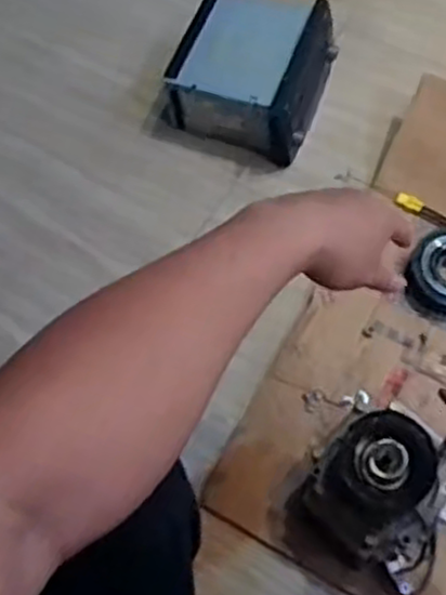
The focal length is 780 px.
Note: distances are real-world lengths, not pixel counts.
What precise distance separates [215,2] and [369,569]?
2.411 ft

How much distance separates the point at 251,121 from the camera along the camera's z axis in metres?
0.997

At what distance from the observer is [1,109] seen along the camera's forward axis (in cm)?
118.5

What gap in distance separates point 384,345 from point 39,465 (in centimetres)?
65.5

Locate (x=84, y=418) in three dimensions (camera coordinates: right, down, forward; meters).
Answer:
(-0.063, 0.054, 0.364)

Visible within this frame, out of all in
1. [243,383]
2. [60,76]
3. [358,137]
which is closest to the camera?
[243,383]

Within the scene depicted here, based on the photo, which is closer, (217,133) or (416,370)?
(416,370)

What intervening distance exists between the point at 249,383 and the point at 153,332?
0.593 meters

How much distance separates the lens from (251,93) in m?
0.998

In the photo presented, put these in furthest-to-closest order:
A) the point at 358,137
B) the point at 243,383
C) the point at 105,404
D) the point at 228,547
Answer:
the point at 358,137 > the point at 243,383 > the point at 228,547 > the point at 105,404

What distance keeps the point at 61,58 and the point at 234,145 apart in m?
0.396

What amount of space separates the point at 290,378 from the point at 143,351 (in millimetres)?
556

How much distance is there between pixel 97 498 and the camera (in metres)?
0.375

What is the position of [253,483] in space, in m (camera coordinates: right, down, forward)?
(0.035, 0.205, 0.897)

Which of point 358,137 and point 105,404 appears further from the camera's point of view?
point 358,137

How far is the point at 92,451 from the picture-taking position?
0.363 metres

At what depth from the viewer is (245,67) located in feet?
3.298

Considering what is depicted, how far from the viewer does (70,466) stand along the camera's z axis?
35.8 cm

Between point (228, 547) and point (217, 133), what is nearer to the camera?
point (228, 547)

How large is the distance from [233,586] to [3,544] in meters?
0.588

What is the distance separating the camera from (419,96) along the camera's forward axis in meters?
1.006

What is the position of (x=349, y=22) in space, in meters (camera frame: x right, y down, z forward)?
(0.191, -0.415, 1.135)

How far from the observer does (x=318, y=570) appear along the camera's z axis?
0.858 m
